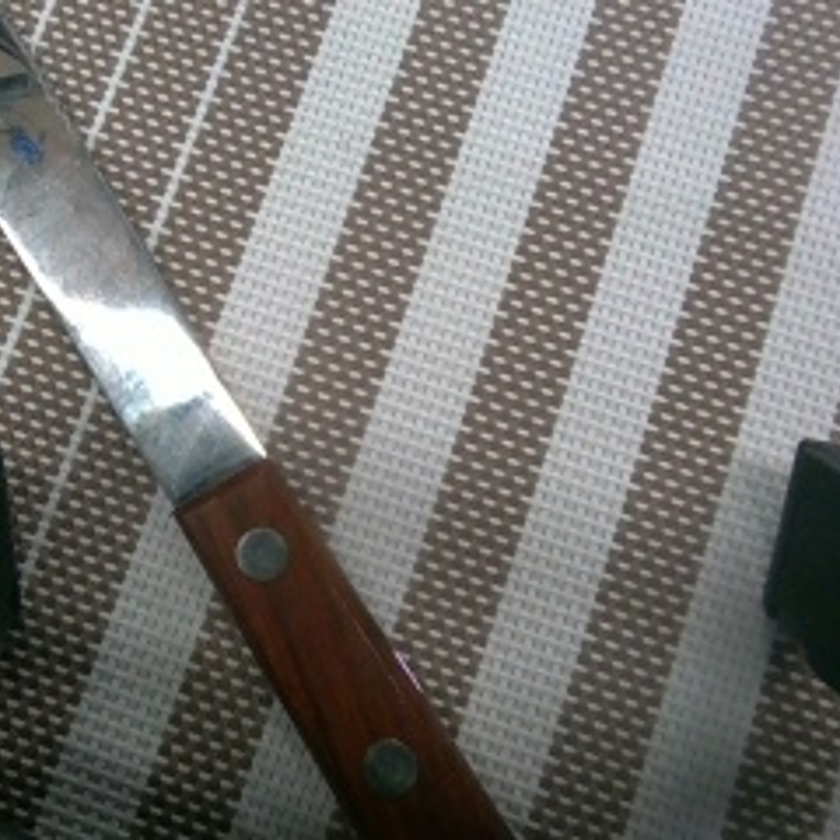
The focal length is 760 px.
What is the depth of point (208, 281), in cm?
10.0
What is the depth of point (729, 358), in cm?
9.7
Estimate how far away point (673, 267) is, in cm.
9.9
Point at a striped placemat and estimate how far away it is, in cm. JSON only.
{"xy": [582, 246], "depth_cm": 9.9}
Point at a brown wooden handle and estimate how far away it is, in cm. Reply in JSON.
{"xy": [386, 757], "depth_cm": 8.0}
